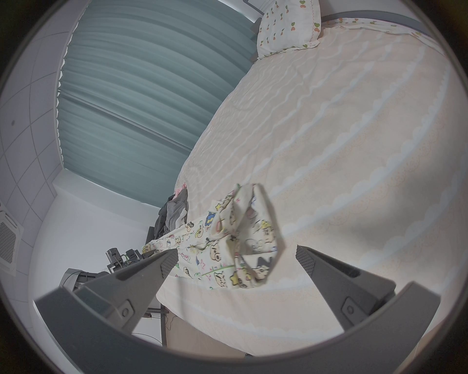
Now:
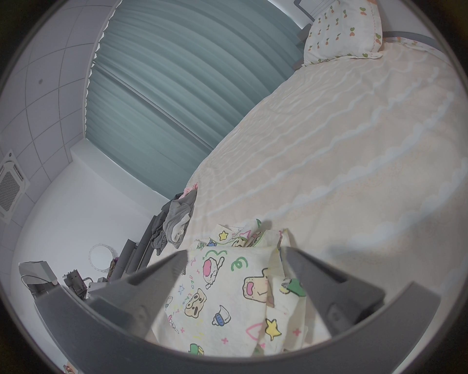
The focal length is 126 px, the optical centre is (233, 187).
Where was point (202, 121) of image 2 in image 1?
[176, 126]
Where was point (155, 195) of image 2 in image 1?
[145, 206]
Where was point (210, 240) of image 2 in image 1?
[209, 213]
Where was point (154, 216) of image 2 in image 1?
[150, 227]
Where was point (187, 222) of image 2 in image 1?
[185, 215]
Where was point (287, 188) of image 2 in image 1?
[249, 165]
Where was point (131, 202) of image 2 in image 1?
[124, 219]
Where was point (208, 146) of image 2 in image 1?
[186, 148]
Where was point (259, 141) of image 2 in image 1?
[229, 136]
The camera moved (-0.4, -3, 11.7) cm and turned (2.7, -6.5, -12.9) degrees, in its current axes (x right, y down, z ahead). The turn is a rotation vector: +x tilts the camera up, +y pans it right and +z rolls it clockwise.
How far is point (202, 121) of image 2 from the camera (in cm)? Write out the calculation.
In image 1: (176, 126)
Lens distortion: too large to triangulate
Depth ≈ 137.1 cm
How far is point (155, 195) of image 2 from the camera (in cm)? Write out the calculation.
In image 1: (145, 206)
Lens distortion: too large to triangulate
Depth ≈ 232.6 cm
